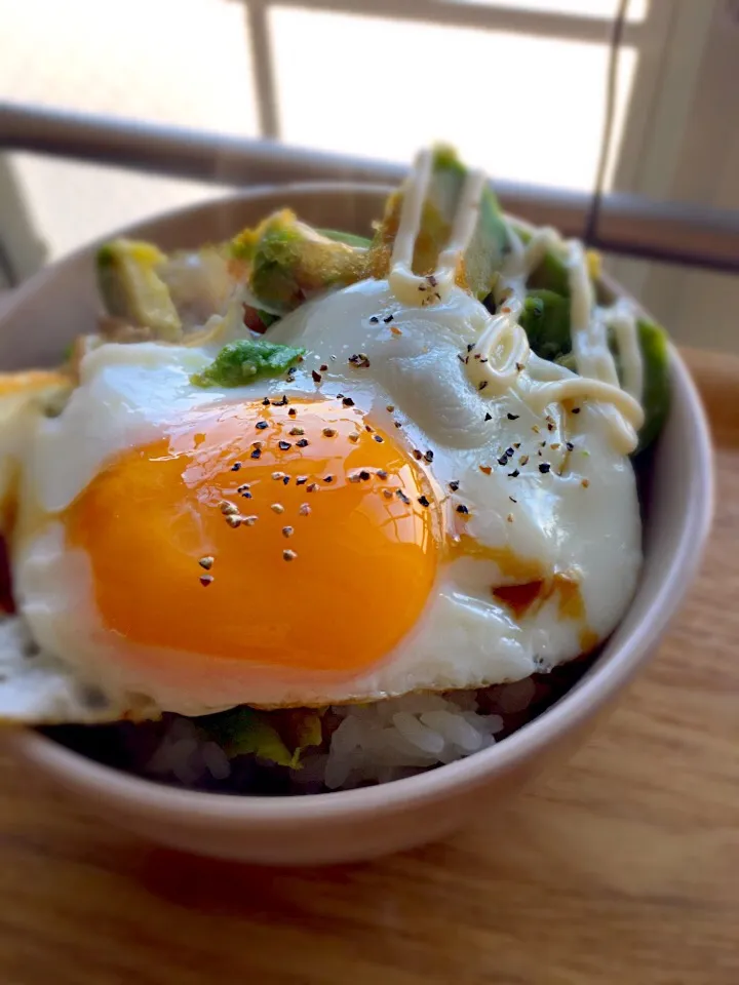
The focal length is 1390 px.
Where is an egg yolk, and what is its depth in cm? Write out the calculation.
Pixel: (263, 537)
Edge pixels: (69, 537), (438, 537)
Size in pixels = 438 - 69 = 369 px
Actual size ≈ 4.5 cm
Distance = focal length × actual size / size in pixels = 1390 × 4.5 / 369 = 17.0 cm
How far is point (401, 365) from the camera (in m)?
0.18
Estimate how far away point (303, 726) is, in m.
0.17
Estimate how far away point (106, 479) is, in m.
0.17
